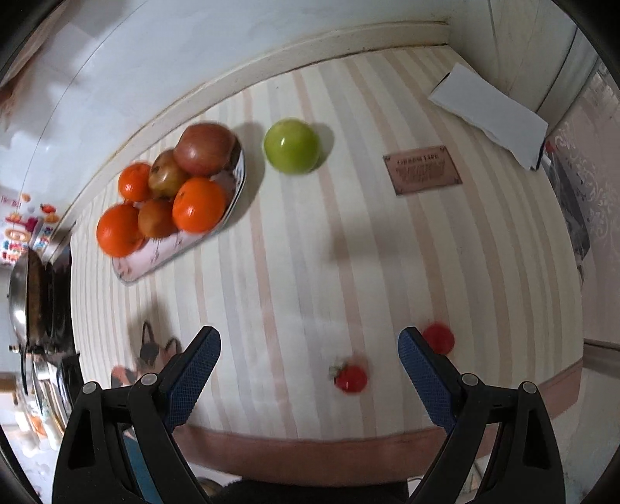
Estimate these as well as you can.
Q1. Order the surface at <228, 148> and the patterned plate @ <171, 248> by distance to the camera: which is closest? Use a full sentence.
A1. Comparing how far the surface at <228, 148> and the patterned plate @ <171, 248> are from the camera, the nearer is the surface at <228, 148>.

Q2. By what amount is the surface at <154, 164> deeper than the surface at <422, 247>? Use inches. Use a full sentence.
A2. The surface at <154, 164> is farther from the camera than the surface at <422, 247> by 1.5 inches.

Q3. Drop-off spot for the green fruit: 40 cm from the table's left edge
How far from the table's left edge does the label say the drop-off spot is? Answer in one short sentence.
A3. The label says the drop-off spot is 40 cm from the table's left edge.

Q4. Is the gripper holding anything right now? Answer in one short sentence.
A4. No, the gripper's jaws are open with nothing held between them.

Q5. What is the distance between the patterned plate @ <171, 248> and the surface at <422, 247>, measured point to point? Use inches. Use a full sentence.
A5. The vector from the patterned plate @ <171, 248> to the surface at <422, 247> has a length of 11.2 inches.

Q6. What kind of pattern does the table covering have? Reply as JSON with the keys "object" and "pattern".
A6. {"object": "table covering", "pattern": "stripes"}

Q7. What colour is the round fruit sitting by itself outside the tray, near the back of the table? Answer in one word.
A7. Green

